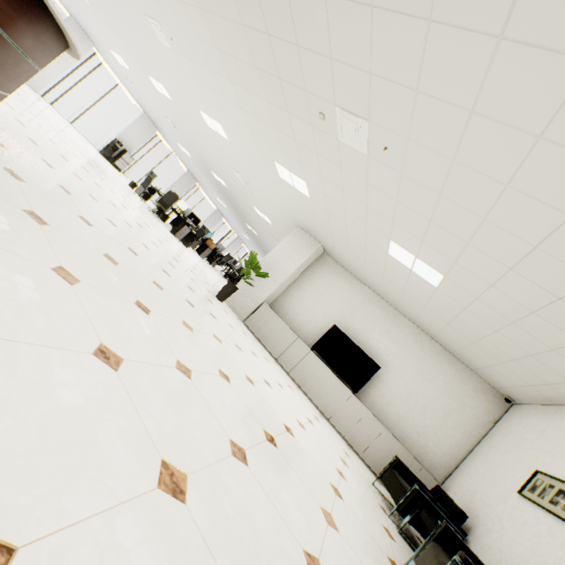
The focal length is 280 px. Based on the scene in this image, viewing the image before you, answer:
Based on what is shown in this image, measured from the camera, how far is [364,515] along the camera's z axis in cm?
307

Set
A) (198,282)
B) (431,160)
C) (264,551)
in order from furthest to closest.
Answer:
(198,282)
(431,160)
(264,551)

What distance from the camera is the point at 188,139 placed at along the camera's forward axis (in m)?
11.0

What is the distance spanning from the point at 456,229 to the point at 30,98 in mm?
11603

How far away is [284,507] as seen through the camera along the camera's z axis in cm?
186

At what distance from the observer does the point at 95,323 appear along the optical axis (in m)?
1.75

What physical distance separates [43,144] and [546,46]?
6.33 meters

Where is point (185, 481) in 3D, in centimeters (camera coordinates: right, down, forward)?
(-45, 93, 132)

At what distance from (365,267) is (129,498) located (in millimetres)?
6043

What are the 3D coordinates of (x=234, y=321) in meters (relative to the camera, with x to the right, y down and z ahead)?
(-1.09, 0.89, 6.40)

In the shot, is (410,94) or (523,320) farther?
(523,320)

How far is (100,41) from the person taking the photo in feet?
33.0

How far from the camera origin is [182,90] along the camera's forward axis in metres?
7.14

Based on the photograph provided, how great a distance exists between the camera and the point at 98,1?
701cm

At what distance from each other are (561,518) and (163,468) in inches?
156

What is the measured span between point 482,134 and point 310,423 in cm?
426

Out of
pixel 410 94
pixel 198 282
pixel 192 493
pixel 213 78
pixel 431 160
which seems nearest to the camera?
pixel 192 493

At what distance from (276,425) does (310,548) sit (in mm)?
1340

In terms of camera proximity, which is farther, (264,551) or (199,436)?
(199,436)

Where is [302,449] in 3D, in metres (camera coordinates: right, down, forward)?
(0.22, 1.84, 3.11)

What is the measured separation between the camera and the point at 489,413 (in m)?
5.79

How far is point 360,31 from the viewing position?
2393 mm

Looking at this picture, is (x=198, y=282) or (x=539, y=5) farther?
(x=198, y=282)
